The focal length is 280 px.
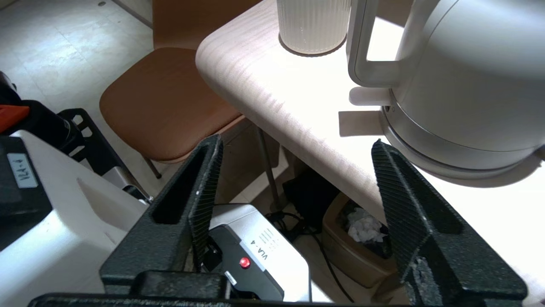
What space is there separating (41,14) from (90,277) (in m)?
2.86

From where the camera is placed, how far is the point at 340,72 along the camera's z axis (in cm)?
36.1

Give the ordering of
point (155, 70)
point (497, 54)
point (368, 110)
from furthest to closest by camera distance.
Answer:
1. point (155, 70)
2. point (368, 110)
3. point (497, 54)

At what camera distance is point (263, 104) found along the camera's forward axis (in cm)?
36.3

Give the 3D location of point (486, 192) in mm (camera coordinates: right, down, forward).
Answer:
(195, 38, 252)

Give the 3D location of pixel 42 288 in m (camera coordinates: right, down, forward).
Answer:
(-0.149, 0.088, 0.176)

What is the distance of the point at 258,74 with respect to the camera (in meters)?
0.39

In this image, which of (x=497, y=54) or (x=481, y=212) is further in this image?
(x=481, y=212)

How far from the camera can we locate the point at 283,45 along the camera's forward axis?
40.7cm

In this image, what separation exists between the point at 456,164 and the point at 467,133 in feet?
0.13

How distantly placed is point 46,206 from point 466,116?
29.6 centimetres

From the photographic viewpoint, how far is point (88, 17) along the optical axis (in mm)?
2043

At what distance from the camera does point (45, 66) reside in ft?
5.80

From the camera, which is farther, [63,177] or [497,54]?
[63,177]

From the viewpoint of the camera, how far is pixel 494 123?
19.0 centimetres

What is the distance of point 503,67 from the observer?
0.539 feet

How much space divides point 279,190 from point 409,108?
0.89 metres

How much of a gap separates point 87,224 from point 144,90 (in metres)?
0.70

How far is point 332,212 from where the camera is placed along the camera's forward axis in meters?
0.78

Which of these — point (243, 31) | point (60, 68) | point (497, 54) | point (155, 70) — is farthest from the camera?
point (60, 68)

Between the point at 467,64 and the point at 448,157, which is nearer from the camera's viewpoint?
the point at 467,64

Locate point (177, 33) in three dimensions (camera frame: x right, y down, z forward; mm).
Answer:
(-310, -376, 883)

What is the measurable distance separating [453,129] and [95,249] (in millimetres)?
275
